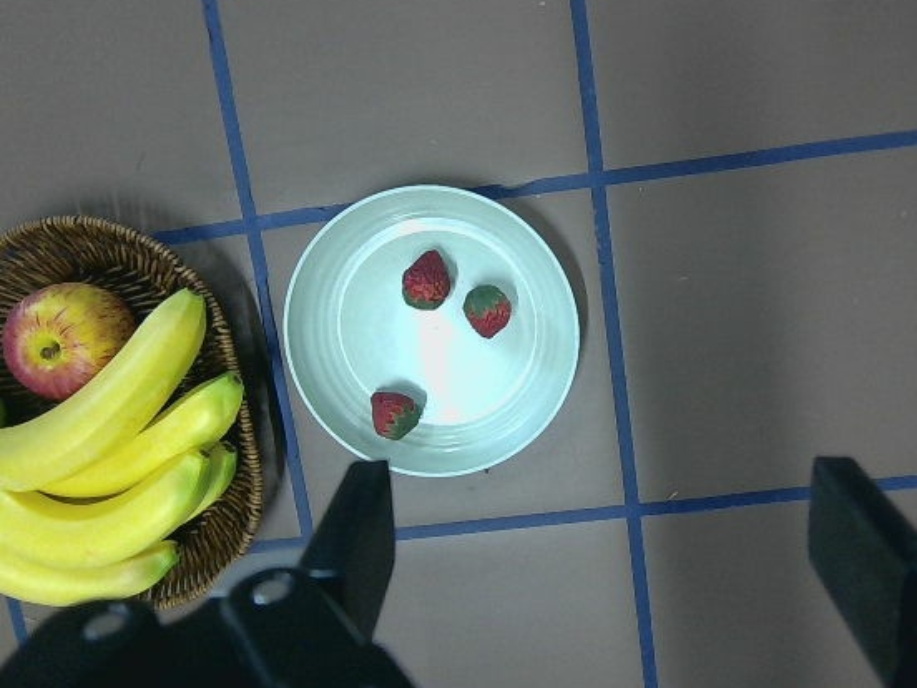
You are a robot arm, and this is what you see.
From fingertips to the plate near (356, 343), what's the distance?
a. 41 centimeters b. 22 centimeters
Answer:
a. 41 centimeters
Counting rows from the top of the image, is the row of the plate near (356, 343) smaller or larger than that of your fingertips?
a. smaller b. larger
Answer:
a. smaller
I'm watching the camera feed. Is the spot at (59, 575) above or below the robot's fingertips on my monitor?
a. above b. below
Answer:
b. below
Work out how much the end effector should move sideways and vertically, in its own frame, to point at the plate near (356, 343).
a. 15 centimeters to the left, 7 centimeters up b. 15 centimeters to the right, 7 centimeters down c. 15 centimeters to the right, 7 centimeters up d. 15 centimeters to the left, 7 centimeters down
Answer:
d. 15 centimeters to the left, 7 centimeters down
